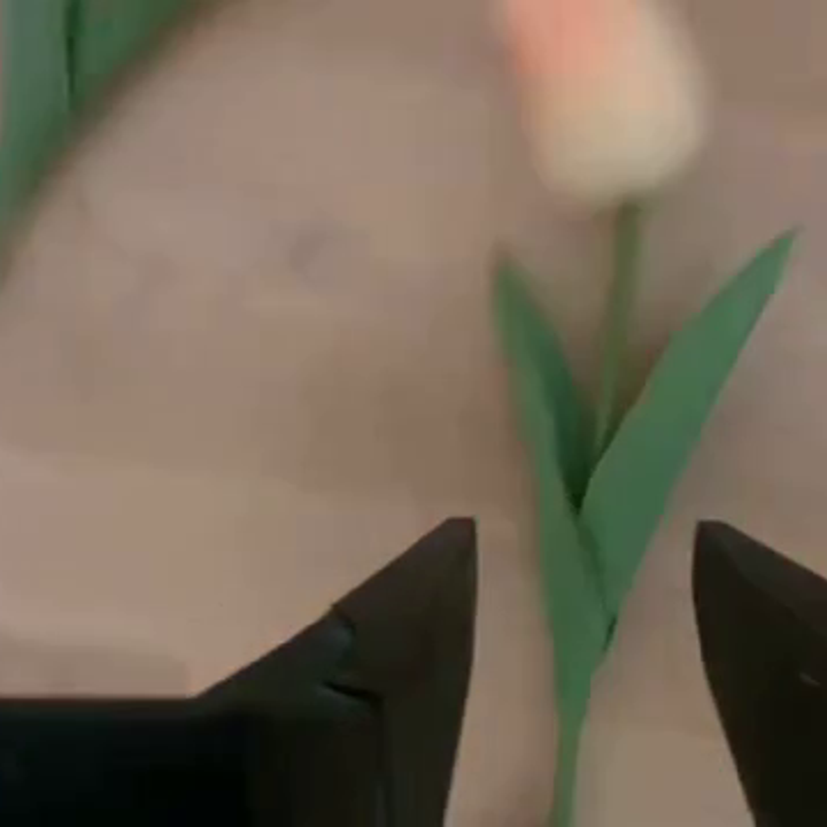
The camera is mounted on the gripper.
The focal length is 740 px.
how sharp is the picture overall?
it's pretty soft and blurry, especially around the flower head at the top.
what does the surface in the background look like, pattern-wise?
it's a pinkish tan with faint, blurry wood-like streaks and patches.
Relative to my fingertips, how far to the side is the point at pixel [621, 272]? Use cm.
right: 1.1cm
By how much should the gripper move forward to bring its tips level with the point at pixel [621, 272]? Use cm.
about 6.5cm
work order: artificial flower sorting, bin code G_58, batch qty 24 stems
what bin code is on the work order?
G_58
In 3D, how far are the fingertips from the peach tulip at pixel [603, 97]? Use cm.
about 9.7cm
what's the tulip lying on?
a light brownish, wood-like surface
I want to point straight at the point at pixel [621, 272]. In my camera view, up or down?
up
